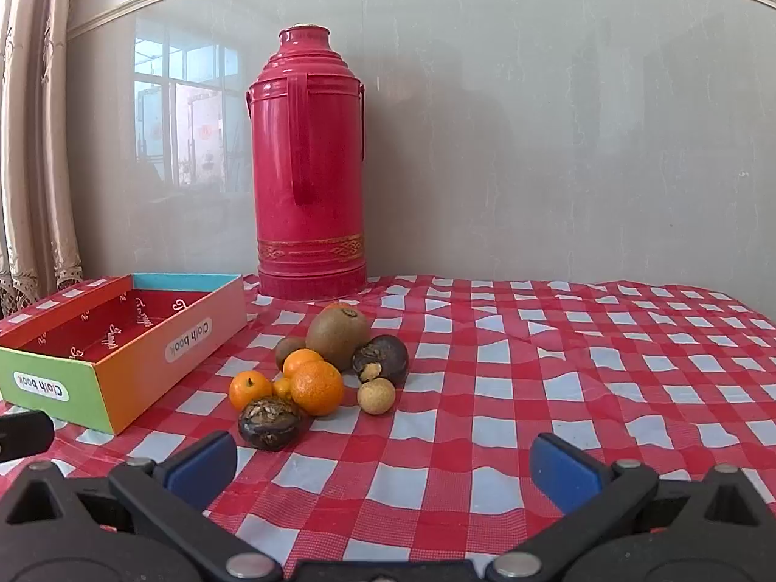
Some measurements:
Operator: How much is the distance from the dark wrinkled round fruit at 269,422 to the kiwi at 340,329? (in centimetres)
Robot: 10.8
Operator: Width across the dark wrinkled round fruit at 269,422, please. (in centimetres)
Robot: 4.0
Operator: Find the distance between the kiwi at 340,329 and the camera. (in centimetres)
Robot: 35.2
